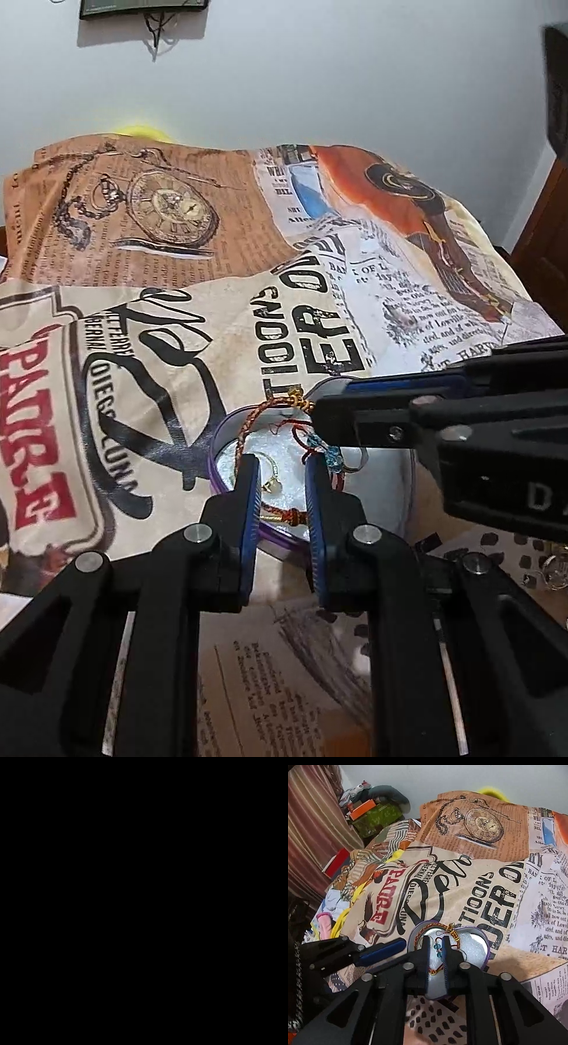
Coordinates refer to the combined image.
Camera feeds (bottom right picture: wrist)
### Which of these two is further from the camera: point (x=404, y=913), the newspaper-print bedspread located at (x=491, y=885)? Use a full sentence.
Depth comparison of point (x=404, y=913) and the newspaper-print bedspread located at (x=491, y=885): the farther is point (x=404, y=913).

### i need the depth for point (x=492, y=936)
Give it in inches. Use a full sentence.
The depth at point (x=492, y=936) is 6.3 inches.

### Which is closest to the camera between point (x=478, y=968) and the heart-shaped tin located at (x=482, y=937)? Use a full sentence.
Out of point (x=478, y=968) and the heart-shaped tin located at (x=482, y=937), closest to the camera is point (x=478, y=968).

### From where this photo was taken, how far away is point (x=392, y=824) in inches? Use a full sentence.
Seen from the camera, point (x=392, y=824) lies at a depth of 33.6 inches.

